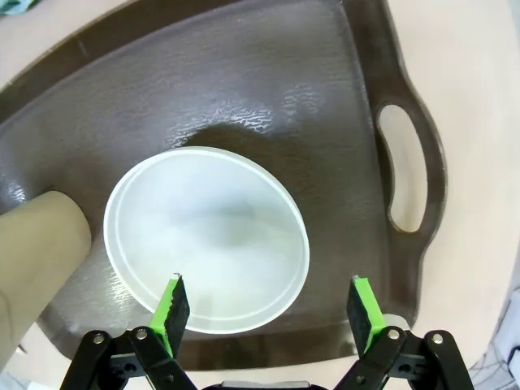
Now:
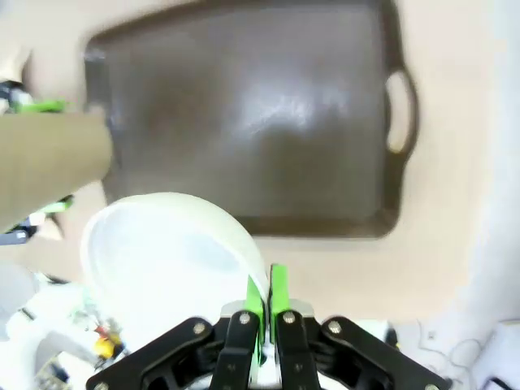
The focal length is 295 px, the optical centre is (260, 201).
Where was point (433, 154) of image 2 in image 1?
[458, 211]
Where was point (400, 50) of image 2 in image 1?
[399, 60]
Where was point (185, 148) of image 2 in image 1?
[100, 269]
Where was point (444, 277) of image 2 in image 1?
[474, 337]
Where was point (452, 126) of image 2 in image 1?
[483, 162]
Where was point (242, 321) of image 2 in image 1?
on the gripper
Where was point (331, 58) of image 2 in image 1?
[275, 98]
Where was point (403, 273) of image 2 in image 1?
hidden
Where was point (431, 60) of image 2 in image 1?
[444, 64]
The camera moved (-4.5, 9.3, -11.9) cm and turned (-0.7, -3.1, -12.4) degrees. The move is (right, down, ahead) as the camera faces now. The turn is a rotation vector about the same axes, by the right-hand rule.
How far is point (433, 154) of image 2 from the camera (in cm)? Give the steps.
Match in image 1: (458, 211)
Lens distortion: too large to triangulate
Depth ~ 30.0 cm
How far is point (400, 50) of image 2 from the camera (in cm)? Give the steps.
Match in image 1: (399, 60)
Lens distortion: too large to triangulate
Depth ~ 24.6 cm
